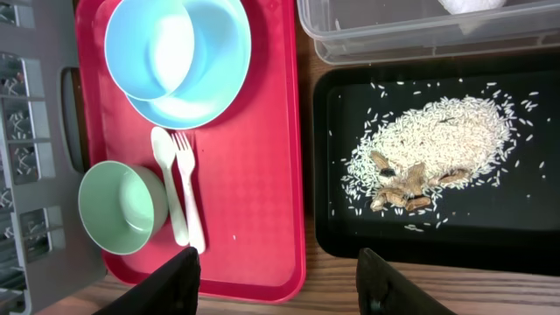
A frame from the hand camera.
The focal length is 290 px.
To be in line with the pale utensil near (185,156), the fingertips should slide 11.7 cm left.
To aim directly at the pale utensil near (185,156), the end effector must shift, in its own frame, down.
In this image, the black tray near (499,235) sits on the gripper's right.
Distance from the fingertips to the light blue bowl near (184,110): 29.9 cm.
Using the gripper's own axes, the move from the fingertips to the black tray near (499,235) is 21.8 cm right, 11.5 cm down and 15.0 cm forward.
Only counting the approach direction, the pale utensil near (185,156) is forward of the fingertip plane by 25.5 cm.
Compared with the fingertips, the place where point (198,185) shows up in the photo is higher.
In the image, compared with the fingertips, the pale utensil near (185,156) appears higher.
